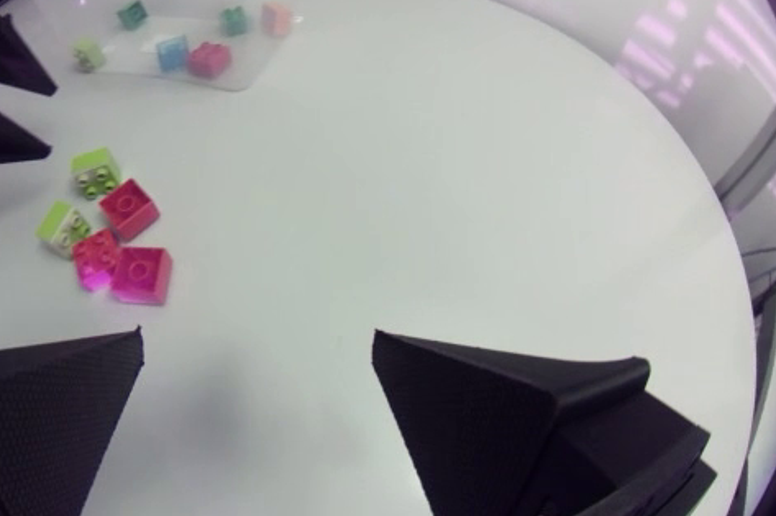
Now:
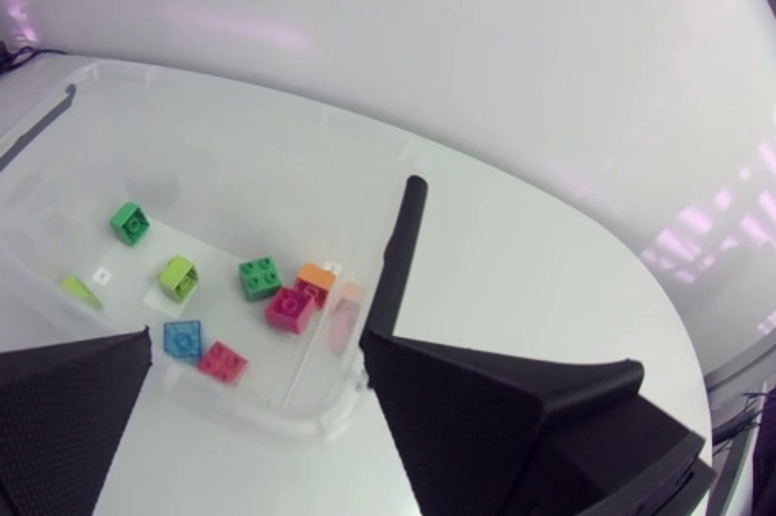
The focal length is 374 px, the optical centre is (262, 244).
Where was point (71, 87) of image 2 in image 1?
out of view
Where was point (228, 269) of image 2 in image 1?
[207, 26]
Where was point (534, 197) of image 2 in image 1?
[480, 1]
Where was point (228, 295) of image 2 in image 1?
[207, 37]
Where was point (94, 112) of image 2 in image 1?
out of view
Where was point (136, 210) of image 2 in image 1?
[136, 4]
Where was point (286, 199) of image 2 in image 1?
out of view
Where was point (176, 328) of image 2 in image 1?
[162, 44]
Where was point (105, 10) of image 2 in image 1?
out of view
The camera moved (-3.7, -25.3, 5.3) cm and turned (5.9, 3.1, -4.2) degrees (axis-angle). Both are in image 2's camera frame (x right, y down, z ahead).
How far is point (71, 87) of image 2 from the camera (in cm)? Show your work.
Same point in image 1: out of view, so can't triangulate
Estimated depth: about 26.2 cm
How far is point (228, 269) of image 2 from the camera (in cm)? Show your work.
Same point in image 1: (207, 26)
Lens distortion: too large to triangulate
Estimated depth: about 36.4 cm
